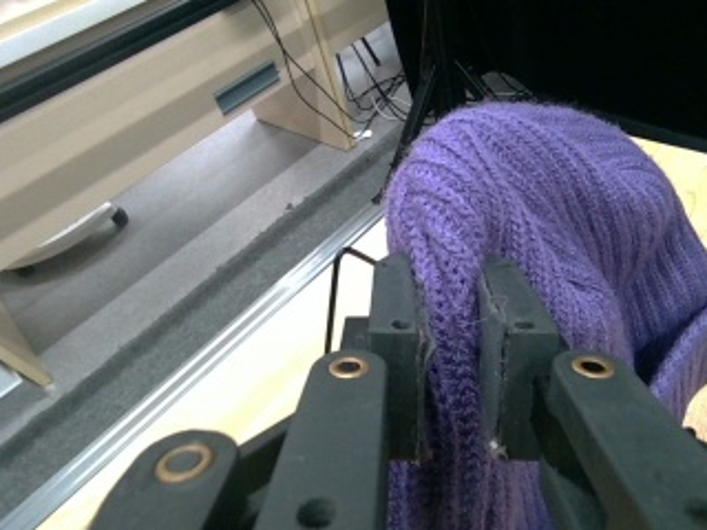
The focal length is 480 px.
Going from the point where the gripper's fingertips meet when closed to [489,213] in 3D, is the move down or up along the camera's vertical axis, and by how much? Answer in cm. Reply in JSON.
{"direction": "up", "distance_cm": 2.0}

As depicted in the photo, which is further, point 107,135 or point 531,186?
point 107,135

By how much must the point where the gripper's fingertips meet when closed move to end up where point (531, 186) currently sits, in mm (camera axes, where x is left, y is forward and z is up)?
(-27, 10, 28)

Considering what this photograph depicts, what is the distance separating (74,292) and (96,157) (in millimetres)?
542

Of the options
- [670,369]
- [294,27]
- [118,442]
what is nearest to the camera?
[670,369]

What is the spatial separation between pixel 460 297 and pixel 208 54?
134.7cm

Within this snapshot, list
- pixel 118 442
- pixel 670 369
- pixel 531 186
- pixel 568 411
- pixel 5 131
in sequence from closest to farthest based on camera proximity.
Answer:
1. pixel 568 411
2. pixel 531 186
3. pixel 670 369
4. pixel 5 131
5. pixel 118 442

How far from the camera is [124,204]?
1.803 metres

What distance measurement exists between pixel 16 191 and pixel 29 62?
0.895 feet

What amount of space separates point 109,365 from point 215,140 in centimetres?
101.6

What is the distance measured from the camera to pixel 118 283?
1500mm

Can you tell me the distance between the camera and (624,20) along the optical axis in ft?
3.648

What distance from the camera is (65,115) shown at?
1.100 m

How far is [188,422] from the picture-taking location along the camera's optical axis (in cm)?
39.7

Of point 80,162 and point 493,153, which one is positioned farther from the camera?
point 80,162

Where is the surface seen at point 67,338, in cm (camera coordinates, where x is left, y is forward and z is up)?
(78.9, 139.6, -20.6)

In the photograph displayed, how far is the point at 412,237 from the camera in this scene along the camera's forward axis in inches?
4.28

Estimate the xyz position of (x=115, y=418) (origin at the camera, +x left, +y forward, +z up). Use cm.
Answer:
(55.6, 117.5, -36.2)

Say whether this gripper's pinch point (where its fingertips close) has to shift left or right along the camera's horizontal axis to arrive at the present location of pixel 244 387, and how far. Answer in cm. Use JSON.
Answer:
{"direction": "left", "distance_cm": 10.9}

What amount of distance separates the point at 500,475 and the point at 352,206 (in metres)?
1.392

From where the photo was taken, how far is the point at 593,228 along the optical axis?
0.132 m

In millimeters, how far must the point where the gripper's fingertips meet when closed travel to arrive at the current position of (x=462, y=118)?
58

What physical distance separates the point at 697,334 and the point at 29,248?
51.91 inches

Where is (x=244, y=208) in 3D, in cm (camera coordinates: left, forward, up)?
(35.1, 159.8, 18.4)

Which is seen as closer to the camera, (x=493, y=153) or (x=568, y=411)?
(x=568, y=411)

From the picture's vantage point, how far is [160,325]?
4.389 feet

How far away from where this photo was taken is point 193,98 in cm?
128.1
